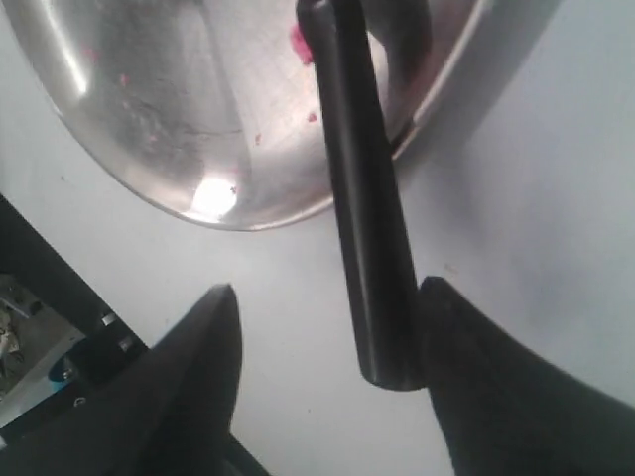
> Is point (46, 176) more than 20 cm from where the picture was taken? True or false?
true
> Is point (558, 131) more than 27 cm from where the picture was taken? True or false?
false
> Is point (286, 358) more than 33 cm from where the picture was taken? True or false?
false
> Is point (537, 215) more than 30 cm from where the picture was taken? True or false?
false
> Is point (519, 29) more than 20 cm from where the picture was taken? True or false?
false
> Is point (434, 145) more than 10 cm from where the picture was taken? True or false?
true
